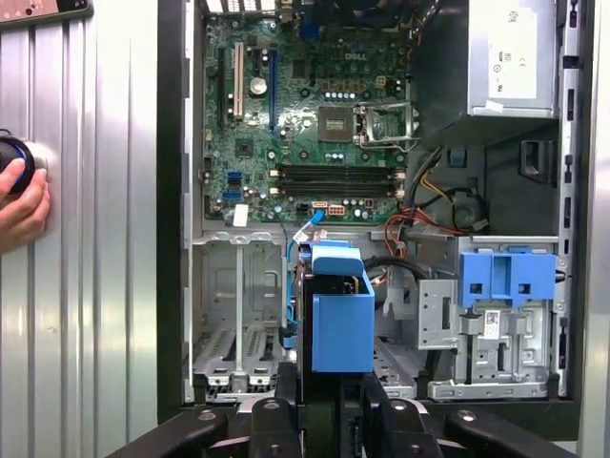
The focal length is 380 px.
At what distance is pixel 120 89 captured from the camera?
0.458 meters

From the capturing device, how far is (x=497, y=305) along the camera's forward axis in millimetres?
324

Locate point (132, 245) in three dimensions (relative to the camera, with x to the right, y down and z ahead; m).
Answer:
(-0.215, 0.014, 0.466)

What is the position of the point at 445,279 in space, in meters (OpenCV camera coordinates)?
(0.128, 0.041, 0.341)

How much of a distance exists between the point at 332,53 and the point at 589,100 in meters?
0.269

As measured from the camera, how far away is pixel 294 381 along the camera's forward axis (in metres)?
0.133

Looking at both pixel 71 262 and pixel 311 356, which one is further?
pixel 71 262

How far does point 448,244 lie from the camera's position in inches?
13.37

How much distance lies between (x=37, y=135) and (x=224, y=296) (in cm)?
30.0

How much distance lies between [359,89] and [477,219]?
21.8cm

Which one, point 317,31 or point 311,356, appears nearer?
point 311,356

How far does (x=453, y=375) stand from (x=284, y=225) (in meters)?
0.241

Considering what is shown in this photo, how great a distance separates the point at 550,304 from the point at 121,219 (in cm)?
46.7

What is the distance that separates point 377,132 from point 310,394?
38.4cm

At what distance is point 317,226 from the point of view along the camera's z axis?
0.459 metres

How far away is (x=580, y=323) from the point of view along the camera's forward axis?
1.043 feet

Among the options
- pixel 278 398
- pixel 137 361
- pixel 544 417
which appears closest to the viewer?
pixel 278 398

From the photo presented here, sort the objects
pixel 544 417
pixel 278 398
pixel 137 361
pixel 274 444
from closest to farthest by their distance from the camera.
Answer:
pixel 274 444, pixel 278 398, pixel 544 417, pixel 137 361

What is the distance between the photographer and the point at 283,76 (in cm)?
44.9

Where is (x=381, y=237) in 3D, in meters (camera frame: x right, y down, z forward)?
(0.094, 0.004, 0.463)

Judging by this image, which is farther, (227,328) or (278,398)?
(227,328)

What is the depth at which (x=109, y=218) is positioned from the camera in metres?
0.462

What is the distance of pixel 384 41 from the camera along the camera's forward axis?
17.86 inches
